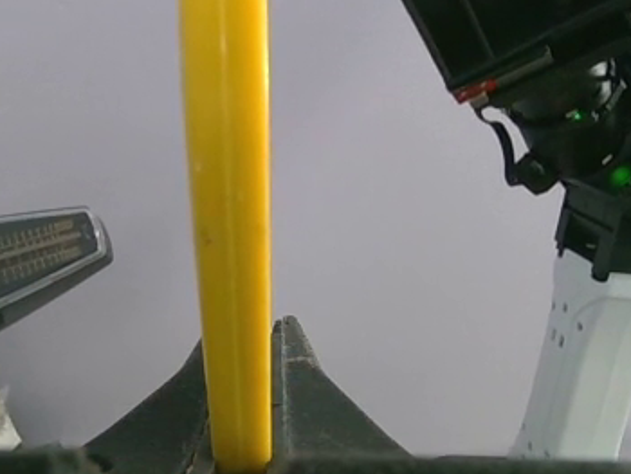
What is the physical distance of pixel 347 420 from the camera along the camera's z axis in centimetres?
8.9

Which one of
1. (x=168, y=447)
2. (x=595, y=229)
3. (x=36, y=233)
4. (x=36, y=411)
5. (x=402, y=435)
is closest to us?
(x=168, y=447)

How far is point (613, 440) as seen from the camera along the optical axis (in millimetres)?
468

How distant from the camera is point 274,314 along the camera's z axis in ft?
2.55

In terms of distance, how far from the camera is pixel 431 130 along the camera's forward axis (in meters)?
0.76

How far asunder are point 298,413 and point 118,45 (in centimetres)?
69.3

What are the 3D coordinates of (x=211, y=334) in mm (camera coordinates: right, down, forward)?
(-11, 10, 76)

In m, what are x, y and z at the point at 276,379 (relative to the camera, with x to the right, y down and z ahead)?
(-0.006, 0.021, 0.104)

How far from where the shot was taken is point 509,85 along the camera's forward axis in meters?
0.34

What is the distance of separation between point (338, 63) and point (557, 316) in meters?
0.38

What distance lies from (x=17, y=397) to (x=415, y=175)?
496mm

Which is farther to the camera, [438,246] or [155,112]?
[438,246]

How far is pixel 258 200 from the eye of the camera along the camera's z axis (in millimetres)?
68

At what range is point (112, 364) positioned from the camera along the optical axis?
77.0 cm

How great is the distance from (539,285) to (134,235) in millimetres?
456

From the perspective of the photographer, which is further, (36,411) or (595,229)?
(36,411)

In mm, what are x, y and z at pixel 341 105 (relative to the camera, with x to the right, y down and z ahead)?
(27, -139, 747)

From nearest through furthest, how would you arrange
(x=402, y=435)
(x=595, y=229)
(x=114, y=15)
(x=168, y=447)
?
1. (x=168, y=447)
2. (x=595, y=229)
3. (x=114, y=15)
4. (x=402, y=435)

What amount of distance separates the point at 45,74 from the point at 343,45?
0.31 m

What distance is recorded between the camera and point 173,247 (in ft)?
2.49

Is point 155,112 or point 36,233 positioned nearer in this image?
point 36,233

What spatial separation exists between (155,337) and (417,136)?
35.9cm

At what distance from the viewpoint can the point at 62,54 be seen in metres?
0.71
